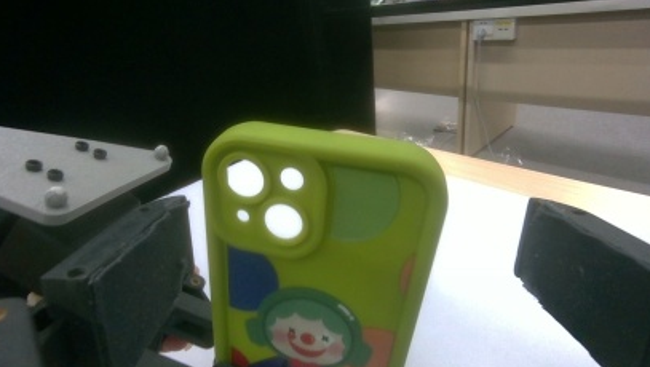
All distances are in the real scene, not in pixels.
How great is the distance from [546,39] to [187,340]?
162.3cm

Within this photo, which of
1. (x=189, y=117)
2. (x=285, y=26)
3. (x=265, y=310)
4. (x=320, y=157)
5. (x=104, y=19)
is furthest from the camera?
(x=285, y=26)

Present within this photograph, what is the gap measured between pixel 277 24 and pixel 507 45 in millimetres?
951

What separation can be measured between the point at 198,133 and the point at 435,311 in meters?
1.12

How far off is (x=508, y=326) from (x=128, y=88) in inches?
43.59

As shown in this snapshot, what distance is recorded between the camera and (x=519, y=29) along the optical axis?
1.39m

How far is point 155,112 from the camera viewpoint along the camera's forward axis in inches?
42.35

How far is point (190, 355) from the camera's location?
10.02 inches

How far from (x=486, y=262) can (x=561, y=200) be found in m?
0.16

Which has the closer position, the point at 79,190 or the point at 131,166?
the point at 79,190

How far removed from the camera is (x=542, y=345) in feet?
0.74

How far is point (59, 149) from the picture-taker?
12.0 centimetres

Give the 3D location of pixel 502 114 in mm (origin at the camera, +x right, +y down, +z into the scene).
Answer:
(974, -382, 1916)

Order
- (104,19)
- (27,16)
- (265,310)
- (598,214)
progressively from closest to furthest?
(265,310)
(598,214)
(27,16)
(104,19)

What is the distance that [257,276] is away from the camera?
0.12 m

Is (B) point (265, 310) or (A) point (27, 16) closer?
(B) point (265, 310)

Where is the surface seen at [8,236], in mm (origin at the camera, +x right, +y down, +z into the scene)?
(-99, 17, 106)

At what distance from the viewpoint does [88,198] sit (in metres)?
0.11

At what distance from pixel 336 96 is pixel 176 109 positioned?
2.288 feet

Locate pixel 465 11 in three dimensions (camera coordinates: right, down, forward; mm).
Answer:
(488, -598, 1210)

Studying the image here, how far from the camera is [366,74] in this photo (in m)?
1.42

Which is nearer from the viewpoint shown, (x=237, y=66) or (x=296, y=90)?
(x=237, y=66)

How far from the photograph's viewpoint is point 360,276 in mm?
109
